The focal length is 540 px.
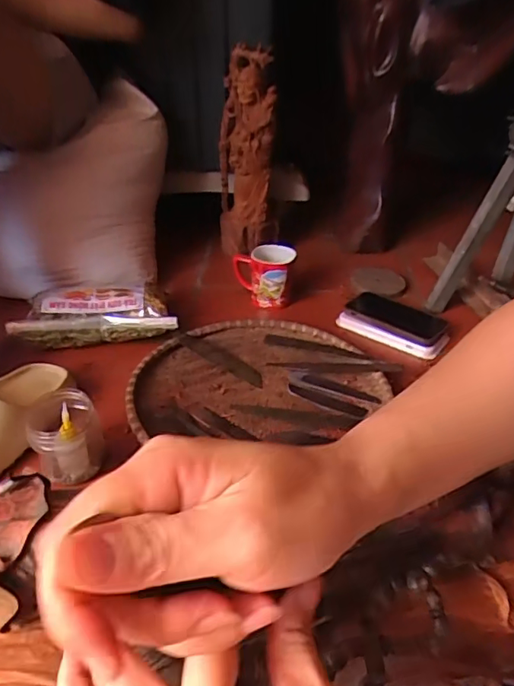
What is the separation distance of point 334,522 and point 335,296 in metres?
0.798

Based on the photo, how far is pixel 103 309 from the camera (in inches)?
31.87

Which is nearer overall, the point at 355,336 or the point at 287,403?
the point at 287,403

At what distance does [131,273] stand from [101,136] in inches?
9.16

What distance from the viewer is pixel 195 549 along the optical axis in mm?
160

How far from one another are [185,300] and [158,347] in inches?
5.62

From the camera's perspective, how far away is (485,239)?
2.867ft

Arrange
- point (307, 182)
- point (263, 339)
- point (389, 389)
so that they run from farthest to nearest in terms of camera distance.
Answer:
point (307, 182) → point (263, 339) → point (389, 389)

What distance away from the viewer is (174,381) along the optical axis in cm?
75.5

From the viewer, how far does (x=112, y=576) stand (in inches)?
5.97

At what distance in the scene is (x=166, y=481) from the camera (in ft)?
0.566

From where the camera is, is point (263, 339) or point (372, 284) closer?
point (263, 339)

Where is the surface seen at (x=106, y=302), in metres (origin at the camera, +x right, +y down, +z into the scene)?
(-0.229, -0.062, 0.813)

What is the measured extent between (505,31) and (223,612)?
3.437ft

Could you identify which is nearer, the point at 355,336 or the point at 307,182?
the point at 355,336

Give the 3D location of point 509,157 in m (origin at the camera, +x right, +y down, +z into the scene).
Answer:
(0.360, -0.265, 0.764)

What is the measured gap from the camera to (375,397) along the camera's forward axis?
714mm

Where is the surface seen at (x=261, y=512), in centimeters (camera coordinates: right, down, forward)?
(0.2, 5.3, 16.7)

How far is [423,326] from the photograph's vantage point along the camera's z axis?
84.3 cm

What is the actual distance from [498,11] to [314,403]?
0.736 metres

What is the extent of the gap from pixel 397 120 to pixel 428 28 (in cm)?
15.0

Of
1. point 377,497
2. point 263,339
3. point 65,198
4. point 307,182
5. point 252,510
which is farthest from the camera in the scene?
point 307,182

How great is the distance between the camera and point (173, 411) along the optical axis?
691mm
